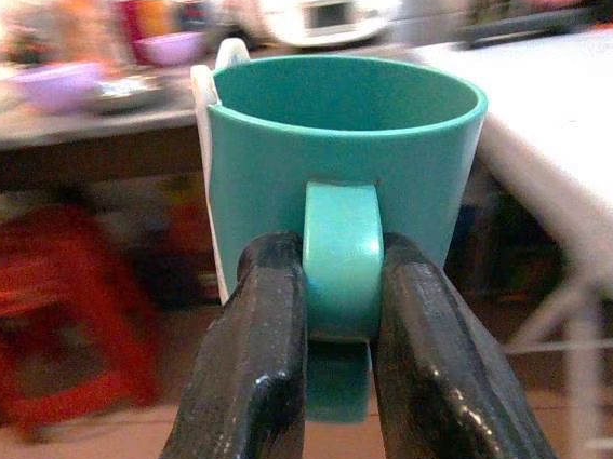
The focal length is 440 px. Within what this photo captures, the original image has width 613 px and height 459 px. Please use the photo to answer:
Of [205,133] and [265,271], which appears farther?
[205,133]

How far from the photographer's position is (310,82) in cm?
15.3

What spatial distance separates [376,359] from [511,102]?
40.4cm

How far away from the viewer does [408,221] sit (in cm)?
10.6

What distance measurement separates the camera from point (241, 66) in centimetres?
14.0

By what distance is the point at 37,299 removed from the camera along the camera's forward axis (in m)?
0.889

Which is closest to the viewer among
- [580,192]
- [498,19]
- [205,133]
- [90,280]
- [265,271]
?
[265,271]

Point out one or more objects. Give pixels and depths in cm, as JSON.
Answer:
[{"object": "teal cup", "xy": [344, 135], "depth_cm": 8.9}]

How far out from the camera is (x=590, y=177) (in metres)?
0.261

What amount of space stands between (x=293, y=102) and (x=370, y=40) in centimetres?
78.1

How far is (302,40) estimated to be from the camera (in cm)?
88.6

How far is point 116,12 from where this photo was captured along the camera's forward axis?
1093 millimetres

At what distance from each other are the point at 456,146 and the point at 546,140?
10.29 inches

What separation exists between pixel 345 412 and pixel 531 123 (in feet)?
1.104

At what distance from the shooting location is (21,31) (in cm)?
107.7

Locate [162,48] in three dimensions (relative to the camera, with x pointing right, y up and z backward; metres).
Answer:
(-0.334, 0.421, -1.012)

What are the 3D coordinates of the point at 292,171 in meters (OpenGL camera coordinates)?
(-0.003, 0.012, -0.094)

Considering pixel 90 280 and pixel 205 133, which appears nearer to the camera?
pixel 205 133
